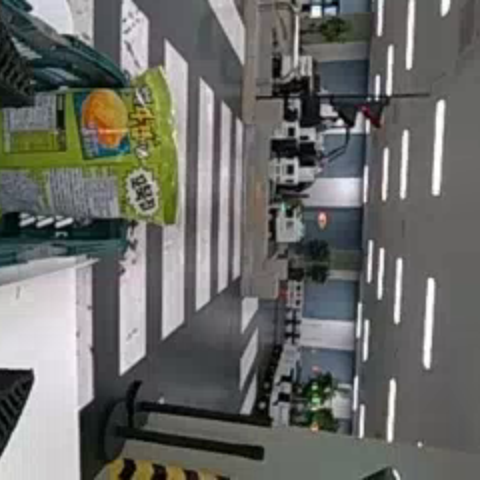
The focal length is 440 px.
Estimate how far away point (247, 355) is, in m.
7.65
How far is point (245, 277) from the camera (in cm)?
680.1
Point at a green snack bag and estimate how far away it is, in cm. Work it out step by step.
Pixel: (73, 157)
Edge pixels: (67, 90), (72, 216)
Apparent size = √((72 - 67)² + (216 - 90)²) = 126 px
True size ≈ 12.9 cm
Distance = focal length × true size / apparent size = 440 × 12.9 / 126 = 45.0 cm
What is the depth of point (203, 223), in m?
4.41
